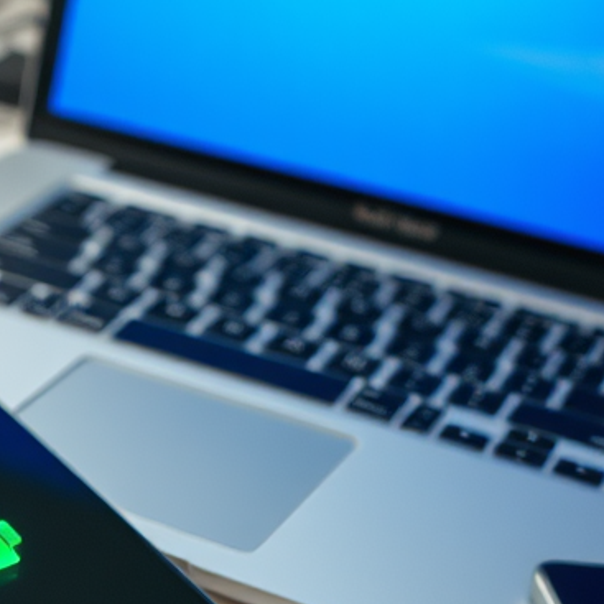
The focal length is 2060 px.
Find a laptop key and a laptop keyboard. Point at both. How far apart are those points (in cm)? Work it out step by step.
Laptop key: at (232, 361), depth ~ 58.6 cm
Laptop keyboard: at (331, 331), depth ~ 60.1 cm
Gap in the image plane ~ 3.1 cm
Depth gap = 60.1 - 58.6 = 1.5 cm
Straight-line distance = sqrt(gap in the image plane**2 + depth gap**2) = sqrt(3.1**2 + 1.5**2) = 3.4 cm
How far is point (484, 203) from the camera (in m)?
0.627
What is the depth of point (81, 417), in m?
0.568
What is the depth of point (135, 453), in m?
0.555
